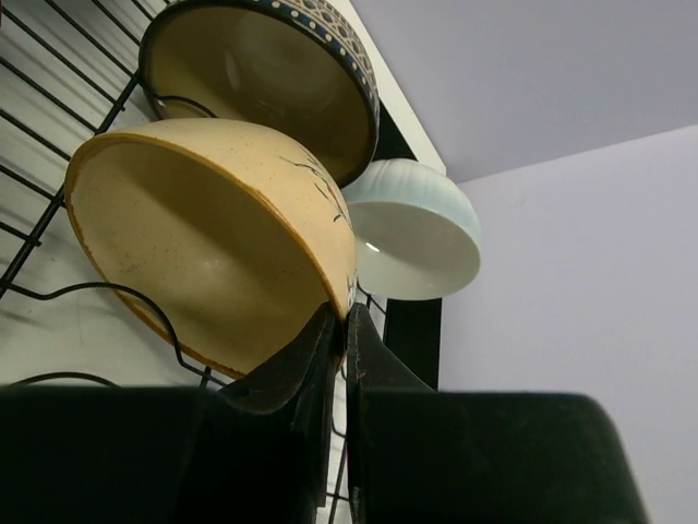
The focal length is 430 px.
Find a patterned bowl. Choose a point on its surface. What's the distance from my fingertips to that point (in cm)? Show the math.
Where the fingertips would meet: at (342, 313), depth ≈ 14.9 cm
Patterned bowl: at (279, 64), depth ≈ 20.6 cm
Ahead = object depth − fingertip depth = 20.6 − 14.9 = 5.7 cm
Right of the fingertips ≈ -3.2 cm
Down from the fingertips ≈ -11.2 cm
Total distance = √(ahead² + right² + down²) = √(5.7² + (-3.2)² + (-11.2)²) = 13.0 cm
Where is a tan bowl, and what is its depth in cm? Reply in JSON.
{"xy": [212, 215], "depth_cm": 17.8}
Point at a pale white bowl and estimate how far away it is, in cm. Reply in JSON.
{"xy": [416, 223], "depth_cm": 26.1}
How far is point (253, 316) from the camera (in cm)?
18.7
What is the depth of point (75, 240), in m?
0.181
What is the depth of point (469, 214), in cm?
25.7
